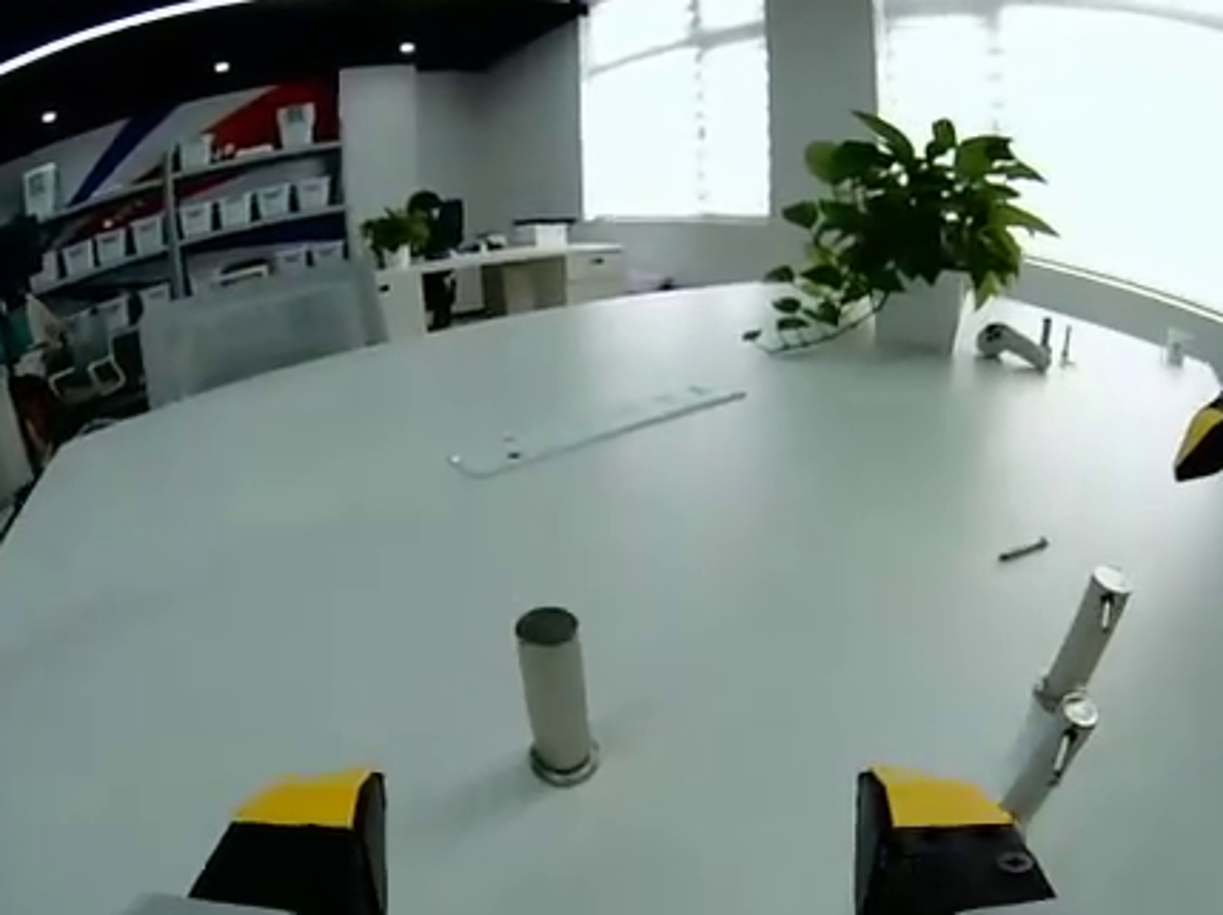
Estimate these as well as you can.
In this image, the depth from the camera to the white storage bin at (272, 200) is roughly 380.8 cm.
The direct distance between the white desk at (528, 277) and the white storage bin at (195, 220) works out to 293.2 cm.
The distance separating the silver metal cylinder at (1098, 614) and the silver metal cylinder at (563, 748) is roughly 21.2 cm.
